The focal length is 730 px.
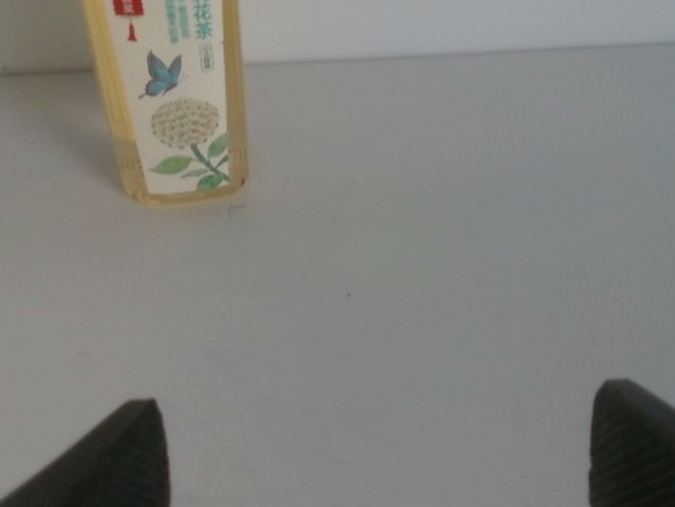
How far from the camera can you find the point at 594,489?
0.118m

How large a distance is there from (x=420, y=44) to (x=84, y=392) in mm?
288

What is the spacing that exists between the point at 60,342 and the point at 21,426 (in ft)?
0.128

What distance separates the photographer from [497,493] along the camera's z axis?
0.266 m

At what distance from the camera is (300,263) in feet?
1.113

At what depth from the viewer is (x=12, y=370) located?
293 millimetres

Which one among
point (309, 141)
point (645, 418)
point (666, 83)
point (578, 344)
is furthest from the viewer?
point (666, 83)

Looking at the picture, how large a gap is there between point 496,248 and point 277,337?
117mm

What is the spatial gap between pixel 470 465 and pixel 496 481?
0.036 feet

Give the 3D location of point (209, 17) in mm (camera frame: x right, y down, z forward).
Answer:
(-49, -90, 283)

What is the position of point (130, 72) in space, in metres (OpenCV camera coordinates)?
(-0.082, -0.072, 0.296)

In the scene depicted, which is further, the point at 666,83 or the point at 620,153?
the point at 666,83

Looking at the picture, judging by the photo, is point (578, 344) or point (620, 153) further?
point (620, 153)

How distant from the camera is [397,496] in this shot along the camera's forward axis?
26.3 centimetres

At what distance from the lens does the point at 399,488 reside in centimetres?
26.5

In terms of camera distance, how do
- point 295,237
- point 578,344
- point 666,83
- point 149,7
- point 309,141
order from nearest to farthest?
1. point 149,7
2. point 578,344
3. point 295,237
4. point 309,141
5. point 666,83

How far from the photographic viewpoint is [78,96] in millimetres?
417

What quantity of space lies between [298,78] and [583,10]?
18.1cm

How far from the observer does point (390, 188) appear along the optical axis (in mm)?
379

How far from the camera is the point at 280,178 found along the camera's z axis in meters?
0.379

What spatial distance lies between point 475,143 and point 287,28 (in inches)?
5.09

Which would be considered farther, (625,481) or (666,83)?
(666,83)

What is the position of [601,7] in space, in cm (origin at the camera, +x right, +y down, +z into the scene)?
(16.3, -15.2, 45.2)
